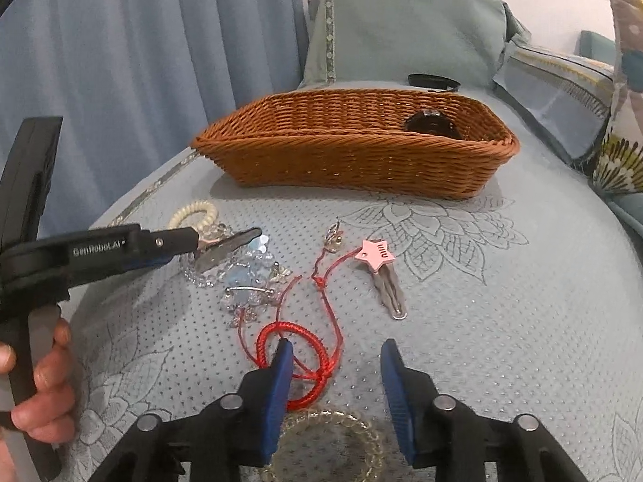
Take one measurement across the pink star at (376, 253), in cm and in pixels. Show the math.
True span ~ 2.0 cm
Opposite edges: (362, 243), (388, 262)
Apparent span = sqrt((388 - 362)**2 + (262 - 243)**2) = 32 px
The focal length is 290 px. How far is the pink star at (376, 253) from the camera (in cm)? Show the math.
Distance from the camera = focal length * true span / apparent span = 290 * 2.0 / 32 = 18.1 cm
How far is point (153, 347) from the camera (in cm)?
15.2
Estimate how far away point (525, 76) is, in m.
0.52
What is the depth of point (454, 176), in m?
0.20
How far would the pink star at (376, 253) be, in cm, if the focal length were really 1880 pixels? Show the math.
Distance from the camera = focal length * true span / apparent span = 1880 * 2.0 / 32 = 117.5 cm
